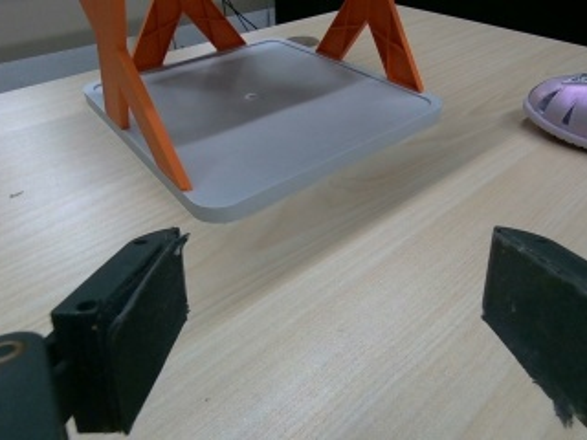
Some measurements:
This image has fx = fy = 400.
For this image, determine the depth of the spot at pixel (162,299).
0.084 metres
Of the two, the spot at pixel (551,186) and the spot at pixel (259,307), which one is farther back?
The spot at pixel (551,186)
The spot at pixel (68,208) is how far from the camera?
0.255 metres
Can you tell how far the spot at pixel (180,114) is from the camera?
0.336 metres
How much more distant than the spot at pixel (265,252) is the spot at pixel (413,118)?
0.099 metres
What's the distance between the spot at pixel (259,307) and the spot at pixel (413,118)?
0.213 metres
